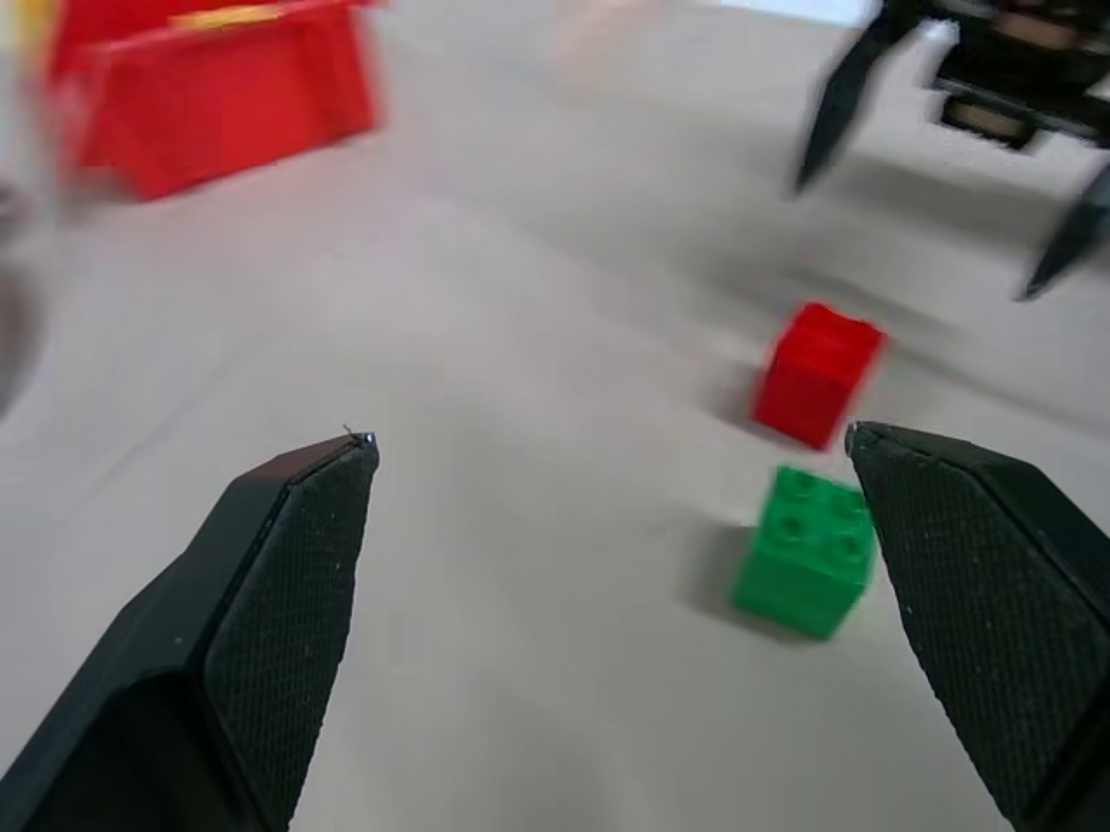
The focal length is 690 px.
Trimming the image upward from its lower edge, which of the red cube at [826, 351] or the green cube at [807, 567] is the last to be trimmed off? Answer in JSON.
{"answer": "the red cube"}
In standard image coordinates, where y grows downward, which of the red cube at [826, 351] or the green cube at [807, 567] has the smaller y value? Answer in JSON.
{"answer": "the red cube"}
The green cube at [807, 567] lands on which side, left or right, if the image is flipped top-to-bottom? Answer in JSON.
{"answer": "right"}
